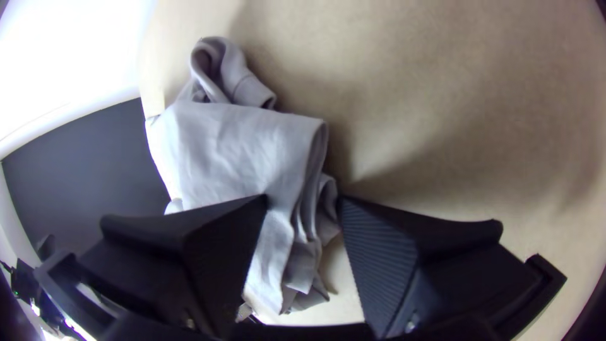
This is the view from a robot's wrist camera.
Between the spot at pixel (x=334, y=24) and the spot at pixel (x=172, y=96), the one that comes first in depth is the spot at pixel (x=334, y=24).
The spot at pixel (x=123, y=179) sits 109 centimeters from the camera.
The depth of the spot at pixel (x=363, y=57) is 8 centimeters.
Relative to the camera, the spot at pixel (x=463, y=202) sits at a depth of 7 centimeters.
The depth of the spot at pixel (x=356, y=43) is 8 centimeters.
